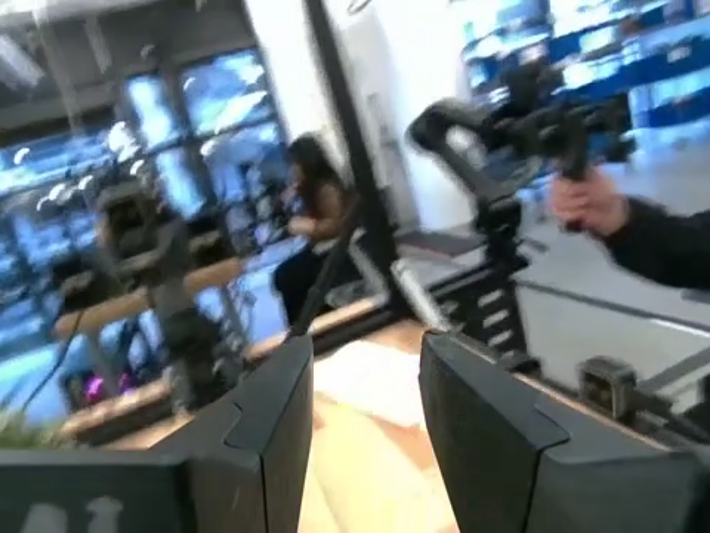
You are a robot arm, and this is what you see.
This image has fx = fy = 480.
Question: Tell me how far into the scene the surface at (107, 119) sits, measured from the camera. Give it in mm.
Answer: 3390

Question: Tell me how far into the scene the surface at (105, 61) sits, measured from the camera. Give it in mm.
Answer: 3346

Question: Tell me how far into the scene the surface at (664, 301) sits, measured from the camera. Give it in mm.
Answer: 2422

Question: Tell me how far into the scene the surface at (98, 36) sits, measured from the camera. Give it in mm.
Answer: 3313

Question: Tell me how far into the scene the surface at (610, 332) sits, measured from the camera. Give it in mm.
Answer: 2266

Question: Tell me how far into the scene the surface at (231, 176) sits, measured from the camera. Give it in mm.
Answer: 3646

